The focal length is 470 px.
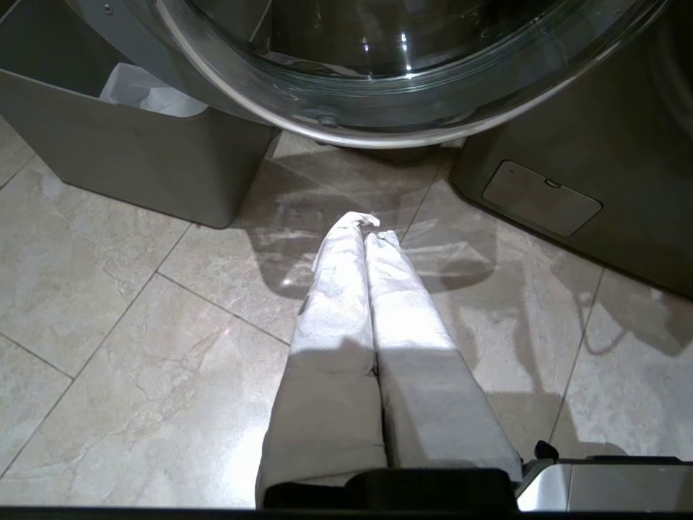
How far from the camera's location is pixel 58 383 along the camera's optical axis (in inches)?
27.33

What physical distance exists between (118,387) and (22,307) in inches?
8.83

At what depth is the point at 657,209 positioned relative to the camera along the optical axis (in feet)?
2.275

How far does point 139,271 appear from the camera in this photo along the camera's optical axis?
0.776 metres

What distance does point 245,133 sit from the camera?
74.0cm

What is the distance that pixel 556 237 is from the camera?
83.1 centimetres

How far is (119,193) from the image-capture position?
0.795 metres

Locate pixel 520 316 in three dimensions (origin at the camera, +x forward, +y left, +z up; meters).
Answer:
(0.793, -0.287, -0.094)

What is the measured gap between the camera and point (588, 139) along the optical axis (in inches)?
25.48

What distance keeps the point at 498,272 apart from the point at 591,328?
0.572 feet

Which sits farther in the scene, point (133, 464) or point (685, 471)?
point (133, 464)

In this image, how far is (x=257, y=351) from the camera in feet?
2.394

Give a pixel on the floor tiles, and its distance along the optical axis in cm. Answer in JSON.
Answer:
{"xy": [38, 289], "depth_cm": 75.4}

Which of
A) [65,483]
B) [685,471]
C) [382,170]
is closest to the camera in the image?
[685,471]

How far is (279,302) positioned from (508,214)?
42.9cm

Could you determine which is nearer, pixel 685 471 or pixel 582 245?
pixel 685 471

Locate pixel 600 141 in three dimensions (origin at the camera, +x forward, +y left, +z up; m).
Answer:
(0.642, -0.337, 0.157)

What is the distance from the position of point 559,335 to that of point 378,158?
44.5cm
